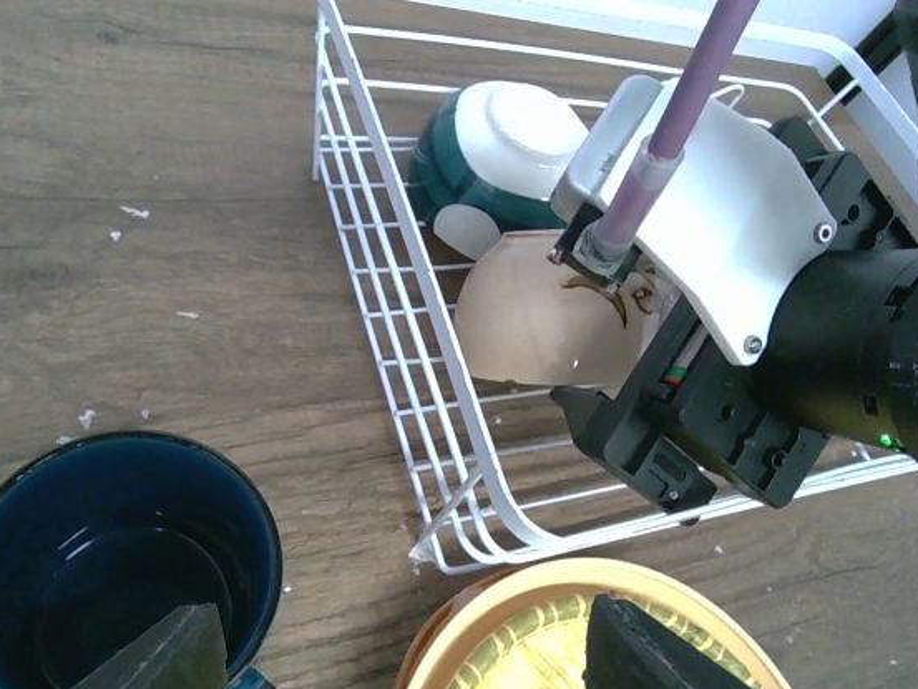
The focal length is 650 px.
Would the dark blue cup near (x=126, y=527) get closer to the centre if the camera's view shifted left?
Yes
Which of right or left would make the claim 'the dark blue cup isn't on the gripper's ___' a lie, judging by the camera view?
Left
